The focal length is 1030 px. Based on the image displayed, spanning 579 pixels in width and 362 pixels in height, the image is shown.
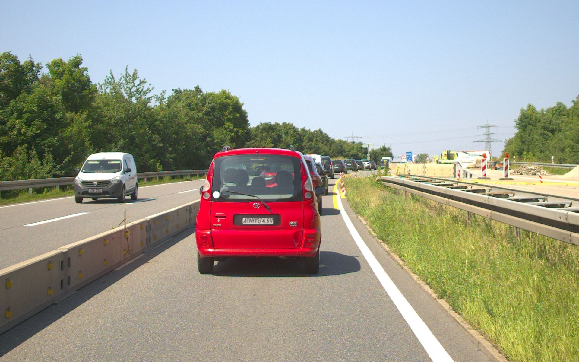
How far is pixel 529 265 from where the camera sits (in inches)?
436

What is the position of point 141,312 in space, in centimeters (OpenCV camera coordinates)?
(-144, 132, 1014)

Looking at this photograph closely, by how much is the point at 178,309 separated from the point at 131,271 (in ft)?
12.1

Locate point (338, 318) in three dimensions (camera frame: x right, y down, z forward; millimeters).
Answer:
(485, 1346, 9909)

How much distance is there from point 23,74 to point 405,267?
42.8 metres

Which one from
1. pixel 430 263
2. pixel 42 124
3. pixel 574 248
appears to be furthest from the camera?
pixel 42 124

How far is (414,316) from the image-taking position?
10.0 metres

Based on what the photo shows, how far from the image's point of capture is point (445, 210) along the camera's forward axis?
65.9 ft

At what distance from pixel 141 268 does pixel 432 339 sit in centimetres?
644

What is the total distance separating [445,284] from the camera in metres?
10.8

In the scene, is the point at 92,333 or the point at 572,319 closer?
the point at 572,319

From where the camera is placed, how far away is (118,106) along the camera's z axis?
71355 mm

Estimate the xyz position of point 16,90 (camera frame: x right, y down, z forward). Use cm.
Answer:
(-1421, -451, 5415)

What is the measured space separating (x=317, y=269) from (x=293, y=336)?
14.4 feet

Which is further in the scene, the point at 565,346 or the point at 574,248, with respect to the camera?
the point at 574,248

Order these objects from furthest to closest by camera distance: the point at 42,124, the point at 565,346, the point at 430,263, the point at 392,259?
1. the point at 42,124
2. the point at 392,259
3. the point at 430,263
4. the point at 565,346

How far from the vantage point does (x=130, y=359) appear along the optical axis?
789 centimetres

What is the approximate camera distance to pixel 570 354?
6515 mm

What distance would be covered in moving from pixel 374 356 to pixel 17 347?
2967 mm

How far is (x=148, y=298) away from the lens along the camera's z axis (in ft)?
37.3

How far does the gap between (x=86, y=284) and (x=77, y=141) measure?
4421 cm

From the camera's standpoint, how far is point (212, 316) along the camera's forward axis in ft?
32.5

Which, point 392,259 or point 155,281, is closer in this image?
point 155,281
